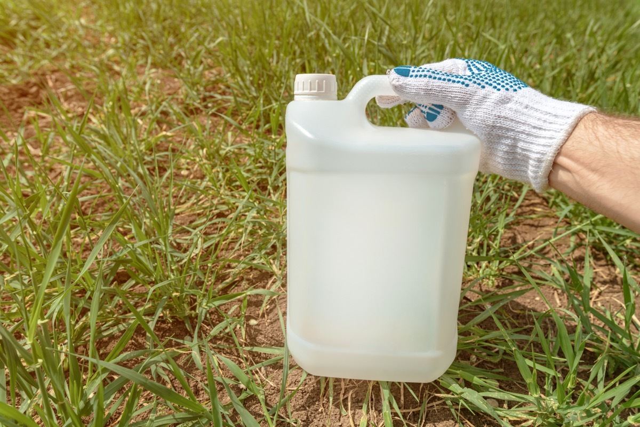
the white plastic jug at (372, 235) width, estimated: 17.1 cm
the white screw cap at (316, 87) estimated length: 4.2 cm
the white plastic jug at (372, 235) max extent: 28.3 cm
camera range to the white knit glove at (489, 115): 56.4 cm
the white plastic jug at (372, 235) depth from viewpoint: 54.6 cm
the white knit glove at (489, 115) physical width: 9.8 cm
